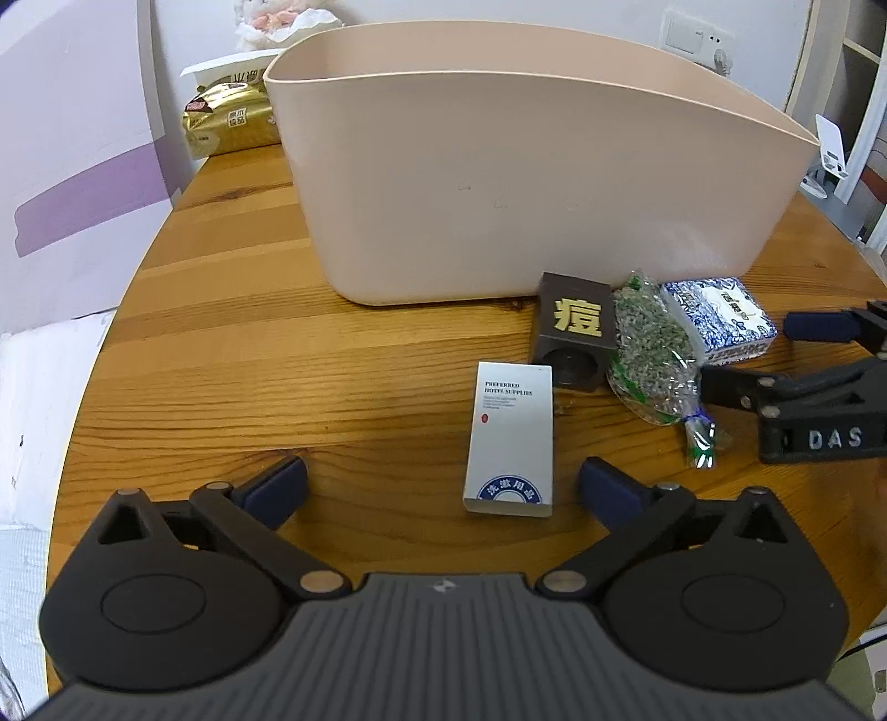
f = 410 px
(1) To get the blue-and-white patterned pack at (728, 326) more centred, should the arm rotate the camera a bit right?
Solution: yes
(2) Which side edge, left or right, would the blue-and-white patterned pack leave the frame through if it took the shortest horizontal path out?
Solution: right
